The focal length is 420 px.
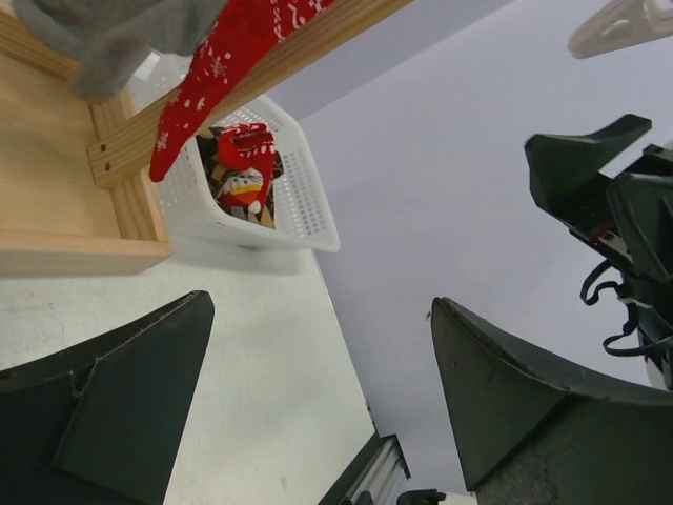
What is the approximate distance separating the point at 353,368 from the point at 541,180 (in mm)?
612

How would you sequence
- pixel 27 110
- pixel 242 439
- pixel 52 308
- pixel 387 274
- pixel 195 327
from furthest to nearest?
pixel 387 274
pixel 242 439
pixel 27 110
pixel 52 308
pixel 195 327

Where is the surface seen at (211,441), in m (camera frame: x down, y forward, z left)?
(0.199, 0.444, 0.132)

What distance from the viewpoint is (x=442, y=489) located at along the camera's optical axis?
847mm

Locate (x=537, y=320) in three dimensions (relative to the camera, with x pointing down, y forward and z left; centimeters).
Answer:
(12.0, 78.3, -38.8)

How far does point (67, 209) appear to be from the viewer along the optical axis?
388mm

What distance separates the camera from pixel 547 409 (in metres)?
0.068

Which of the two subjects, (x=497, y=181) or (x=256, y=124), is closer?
(x=256, y=124)

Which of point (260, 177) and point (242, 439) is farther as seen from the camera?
point (260, 177)

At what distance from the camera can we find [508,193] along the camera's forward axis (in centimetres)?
80.8

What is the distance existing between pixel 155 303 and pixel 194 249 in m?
0.109

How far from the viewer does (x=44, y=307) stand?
33.9 centimetres

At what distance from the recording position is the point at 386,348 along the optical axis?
892 mm

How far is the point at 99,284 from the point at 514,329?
2.338 feet

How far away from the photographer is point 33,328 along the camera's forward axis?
32.5 centimetres

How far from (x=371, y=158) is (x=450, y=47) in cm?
27.6

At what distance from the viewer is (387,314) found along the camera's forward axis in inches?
35.12
